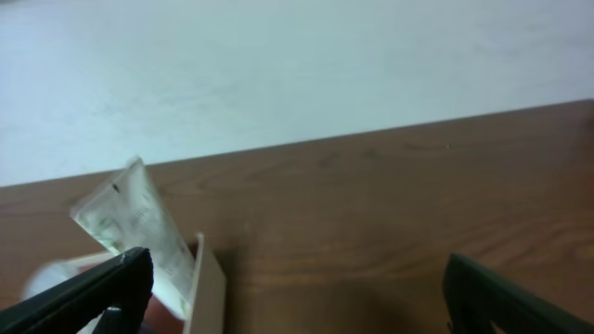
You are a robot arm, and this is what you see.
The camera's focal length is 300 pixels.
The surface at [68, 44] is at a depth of 21.2 in.
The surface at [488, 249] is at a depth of 14.6 in.
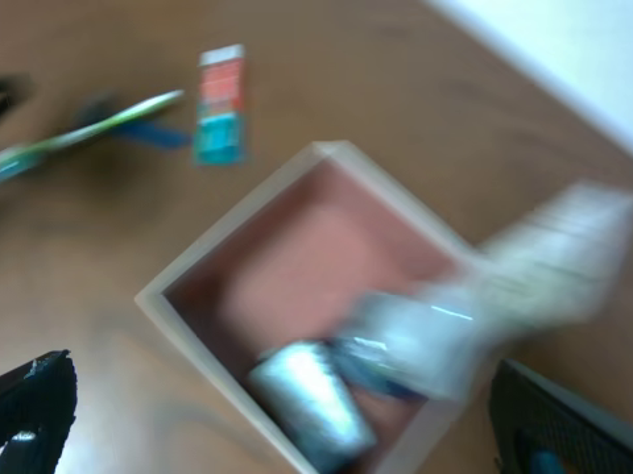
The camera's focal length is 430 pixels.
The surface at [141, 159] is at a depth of 16.7 in.
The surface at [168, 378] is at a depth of 13.6 in.
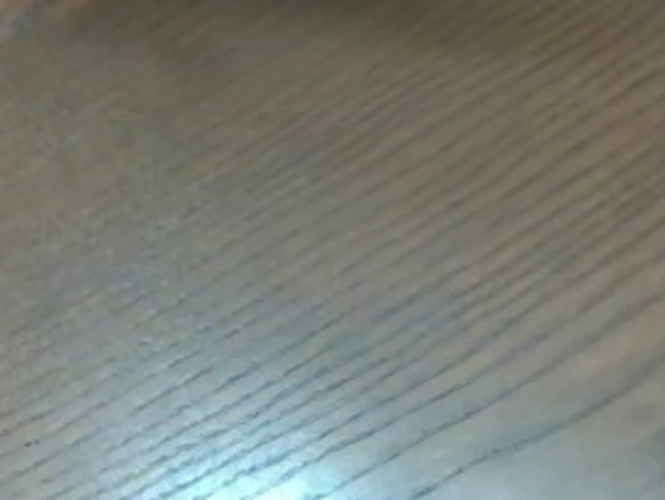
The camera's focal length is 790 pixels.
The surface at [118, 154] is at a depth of 8.4 in.
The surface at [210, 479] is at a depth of 8.9 in.
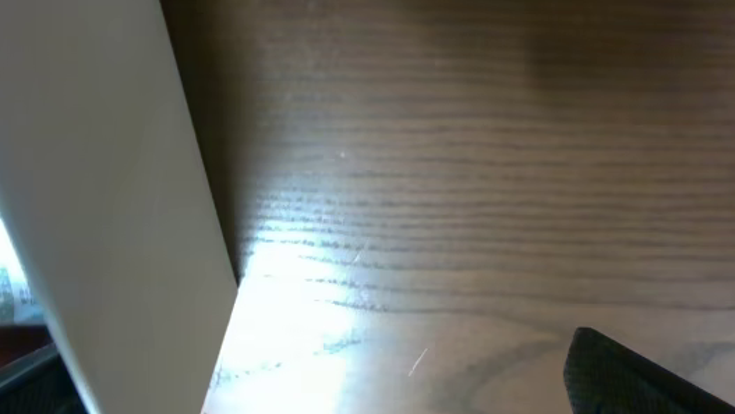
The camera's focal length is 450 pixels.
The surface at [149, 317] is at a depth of 4.2 in.
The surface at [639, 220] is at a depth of 7.0 in.
